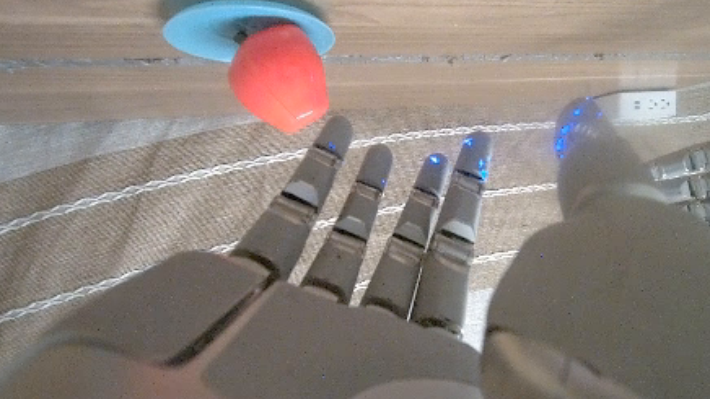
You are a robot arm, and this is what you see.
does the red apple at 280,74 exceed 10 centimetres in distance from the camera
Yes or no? yes
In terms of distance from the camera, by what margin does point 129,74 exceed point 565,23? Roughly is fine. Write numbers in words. eight centimetres
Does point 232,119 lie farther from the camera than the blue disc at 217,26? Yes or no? yes
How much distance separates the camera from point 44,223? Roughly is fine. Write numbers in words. fifty-five centimetres
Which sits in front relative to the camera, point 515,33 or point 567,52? point 515,33
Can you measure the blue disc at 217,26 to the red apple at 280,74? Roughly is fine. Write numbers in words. four centimetres
